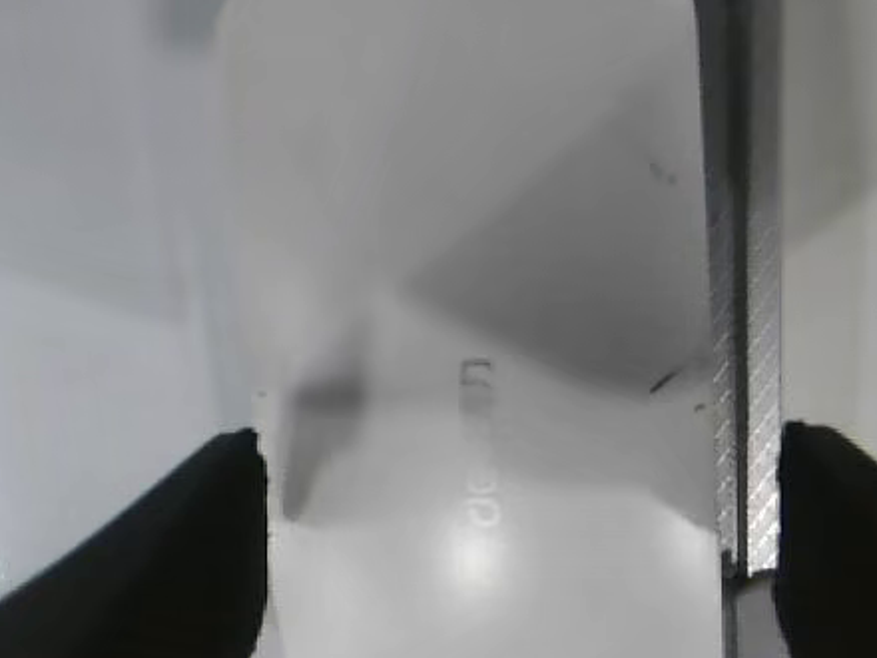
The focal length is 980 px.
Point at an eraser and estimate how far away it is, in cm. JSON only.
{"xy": [485, 343], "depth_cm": 12.4}
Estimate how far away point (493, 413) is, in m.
0.126
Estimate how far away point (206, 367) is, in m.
0.162
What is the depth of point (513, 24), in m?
0.123
